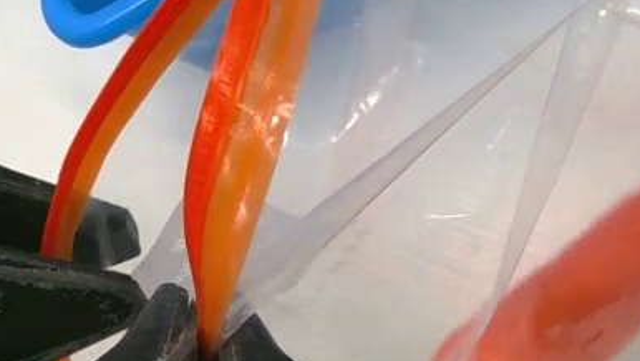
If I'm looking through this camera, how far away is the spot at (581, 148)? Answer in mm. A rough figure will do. 357
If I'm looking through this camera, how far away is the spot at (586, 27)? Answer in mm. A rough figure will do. 371
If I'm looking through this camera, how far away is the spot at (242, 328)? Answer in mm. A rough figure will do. 118
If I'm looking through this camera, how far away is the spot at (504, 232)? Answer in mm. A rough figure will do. 357
